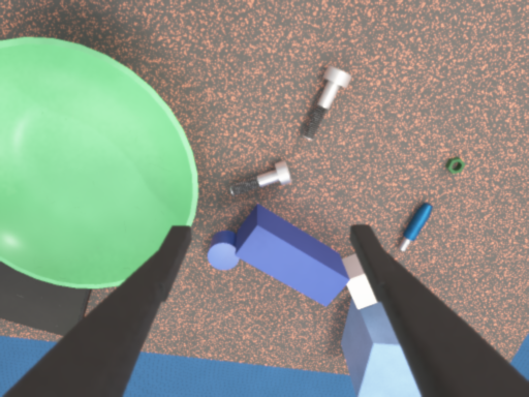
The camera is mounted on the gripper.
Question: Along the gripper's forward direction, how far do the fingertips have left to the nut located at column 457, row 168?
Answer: Projected onto the approach axis, the distance from the fingertips to the nut located at column 457, row 168 comes to 9.3 cm.

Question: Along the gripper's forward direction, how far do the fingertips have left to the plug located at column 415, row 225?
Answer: Projected onto the approach axis, the distance from the fingertips to the plug located at column 415, row 225 comes to 8.5 cm.

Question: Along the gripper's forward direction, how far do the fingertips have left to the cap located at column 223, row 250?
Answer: Projected onto the approach axis, the distance from the fingertips to the cap located at column 223, row 250 comes to 7.1 cm.

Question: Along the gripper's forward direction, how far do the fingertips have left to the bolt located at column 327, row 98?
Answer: Projected onto the approach axis, the distance from the fingertips to the bolt located at column 327, row 98 comes to 8.1 cm.

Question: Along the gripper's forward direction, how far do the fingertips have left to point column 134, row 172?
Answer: Projected onto the approach axis, the distance from the fingertips to point column 134, row 172 comes to 8.4 cm.

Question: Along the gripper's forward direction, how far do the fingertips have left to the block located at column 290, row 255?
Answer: Projected onto the approach axis, the distance from the fingertips to the block located at column 290, row 255 comes to 5.7 cm.

